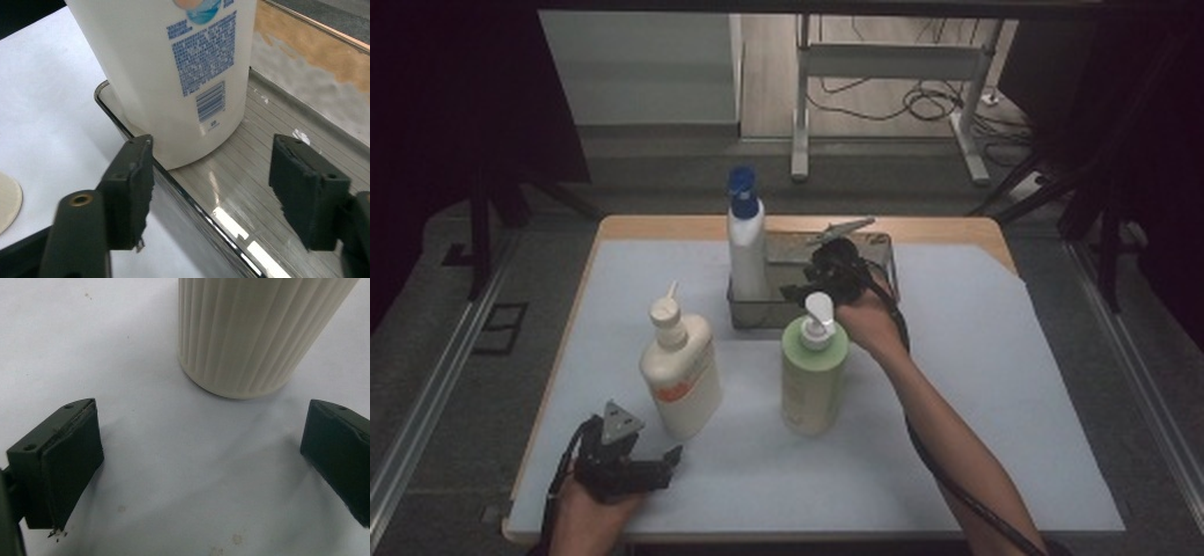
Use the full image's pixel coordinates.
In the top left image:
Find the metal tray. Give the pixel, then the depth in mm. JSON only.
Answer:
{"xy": [252, 160], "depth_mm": 210}

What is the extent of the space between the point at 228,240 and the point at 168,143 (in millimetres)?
81

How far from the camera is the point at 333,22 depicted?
121.9 cm

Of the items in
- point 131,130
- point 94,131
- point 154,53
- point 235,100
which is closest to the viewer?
point 154,53

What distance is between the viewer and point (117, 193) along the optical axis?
0.072m

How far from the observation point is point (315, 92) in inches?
8.48

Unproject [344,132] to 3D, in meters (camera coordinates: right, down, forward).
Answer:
(0.138, -0.005, 0.212)

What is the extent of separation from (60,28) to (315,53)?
1.035 ft

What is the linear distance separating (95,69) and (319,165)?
27.2 cm

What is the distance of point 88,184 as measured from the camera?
8.55 inches

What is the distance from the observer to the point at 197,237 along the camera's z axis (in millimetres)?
185

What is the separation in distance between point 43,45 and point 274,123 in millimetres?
298

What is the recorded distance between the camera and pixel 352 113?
0.651 feet

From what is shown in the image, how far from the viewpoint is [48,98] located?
0.274 meters

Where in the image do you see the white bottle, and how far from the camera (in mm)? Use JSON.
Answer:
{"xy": [177, 69], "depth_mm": 126}

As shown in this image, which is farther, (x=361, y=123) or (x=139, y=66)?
(x=361, y=123)

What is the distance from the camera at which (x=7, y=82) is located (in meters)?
0.294

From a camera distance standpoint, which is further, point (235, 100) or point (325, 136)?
point (325, 136)

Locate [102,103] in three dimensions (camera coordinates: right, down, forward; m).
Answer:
(-0.052, -0.022, 0.161)
